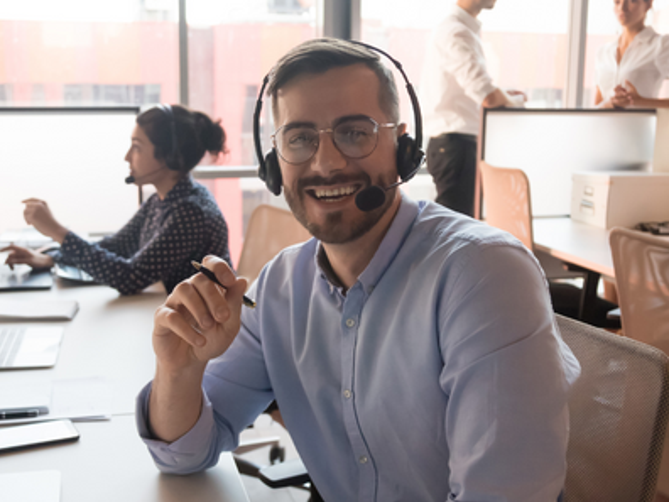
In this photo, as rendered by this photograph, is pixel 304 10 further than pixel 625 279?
Yes

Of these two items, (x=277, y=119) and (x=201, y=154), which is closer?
(x=277, y=119)

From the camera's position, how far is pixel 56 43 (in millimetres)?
4046

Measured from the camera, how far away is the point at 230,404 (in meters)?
1.15

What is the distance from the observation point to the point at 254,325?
3.86 feet

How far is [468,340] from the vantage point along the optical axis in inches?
34.3

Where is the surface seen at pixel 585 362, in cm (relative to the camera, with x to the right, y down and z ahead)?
(34, 15, 105)

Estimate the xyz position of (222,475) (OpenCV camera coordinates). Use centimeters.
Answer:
(-16, 31, 108)

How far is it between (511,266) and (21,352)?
1.12 m

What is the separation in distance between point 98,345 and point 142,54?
282 cm

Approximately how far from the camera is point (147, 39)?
414 cm

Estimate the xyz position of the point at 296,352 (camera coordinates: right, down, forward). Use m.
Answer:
(-0.05, 0.14, 1.11)

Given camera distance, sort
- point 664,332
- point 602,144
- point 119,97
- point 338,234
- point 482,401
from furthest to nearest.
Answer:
1. point 119,97
2. point 602,144
3. point 664,332
4. point 338,234
5. point 482,401

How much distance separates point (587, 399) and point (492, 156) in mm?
2274

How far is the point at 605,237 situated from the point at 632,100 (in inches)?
26.6

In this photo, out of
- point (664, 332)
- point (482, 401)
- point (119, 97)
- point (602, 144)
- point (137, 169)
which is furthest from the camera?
point (119, 97)

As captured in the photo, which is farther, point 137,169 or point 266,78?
point 137,169

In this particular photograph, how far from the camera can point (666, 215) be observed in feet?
9.95

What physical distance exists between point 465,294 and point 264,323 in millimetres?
365

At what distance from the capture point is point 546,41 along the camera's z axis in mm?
4665

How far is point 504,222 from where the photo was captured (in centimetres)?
294

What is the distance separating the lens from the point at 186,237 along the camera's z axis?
7.16 ft

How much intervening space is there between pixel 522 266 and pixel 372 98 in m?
0.32
